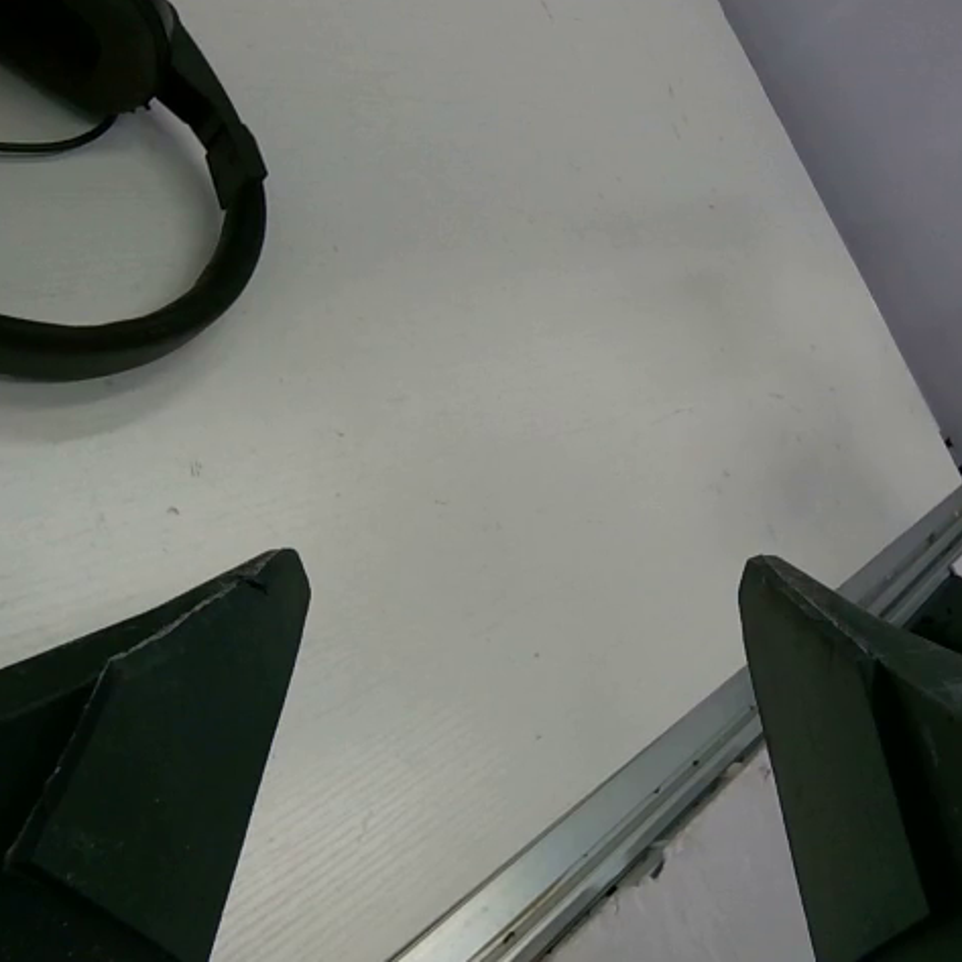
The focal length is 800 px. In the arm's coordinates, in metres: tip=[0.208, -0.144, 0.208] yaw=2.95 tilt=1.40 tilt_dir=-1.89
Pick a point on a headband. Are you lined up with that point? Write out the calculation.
Headband: at (139, 322)
Where the gripper would land if lowered vertically: (212, 722)
Gap right in the image ≈ -0.062 m
Gap up in the image ≈ 0.131 m
Image right, in the arm's axes = (cos(yaw), sin(yaw)) = (cos(2.95), sin(2.95)) = (-0.982, 0.190)
Image up, in the arm's axes = (-sin(yaw), cos(yaw)) = (-0.190, -0.982)
Move = gap right × image right + gap up × image up = -0.062 × (-0.982, 0.190) + 0.131 × (-0.190, -0.982) = (0.036, -0.140) m
New position = tip + move = (0.208, -0.144) + (0.036, -0.140) = (0.244, -0.284) m
Distance to move = √(0.036² + (-0.140)²) = 0.145 m
Lined up (within 0.02 m)? 0.145 ≥ 0.02, so no
